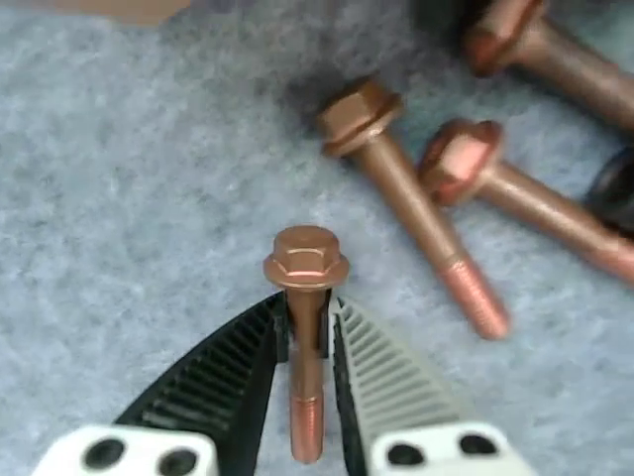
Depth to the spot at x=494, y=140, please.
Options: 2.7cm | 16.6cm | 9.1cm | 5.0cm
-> 9.1cm
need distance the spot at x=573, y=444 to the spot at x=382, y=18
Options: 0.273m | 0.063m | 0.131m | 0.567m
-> 0.131m
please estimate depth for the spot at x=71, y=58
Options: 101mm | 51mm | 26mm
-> 101mm
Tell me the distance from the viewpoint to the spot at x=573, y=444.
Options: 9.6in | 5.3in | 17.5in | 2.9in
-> 5.3in
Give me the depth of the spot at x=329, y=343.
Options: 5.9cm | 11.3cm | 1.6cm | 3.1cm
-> 11.3cm
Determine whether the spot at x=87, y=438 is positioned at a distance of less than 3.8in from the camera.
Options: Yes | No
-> Yes
